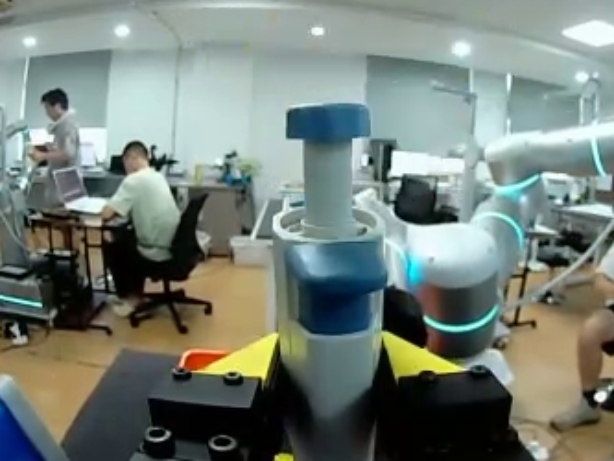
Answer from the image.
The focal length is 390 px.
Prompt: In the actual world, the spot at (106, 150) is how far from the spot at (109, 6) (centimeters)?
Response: approximately 235 cm

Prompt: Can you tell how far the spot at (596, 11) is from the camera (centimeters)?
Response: approximately 248 cm

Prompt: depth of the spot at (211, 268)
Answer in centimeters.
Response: approximately 365 cm

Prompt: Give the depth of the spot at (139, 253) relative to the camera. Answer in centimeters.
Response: approximately 235 cm

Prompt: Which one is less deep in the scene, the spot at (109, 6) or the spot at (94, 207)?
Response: the spot at (94, 207)

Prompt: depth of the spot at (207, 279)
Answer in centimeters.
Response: approximately 333 cm

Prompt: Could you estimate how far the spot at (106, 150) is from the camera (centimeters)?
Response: approximately 502 cm

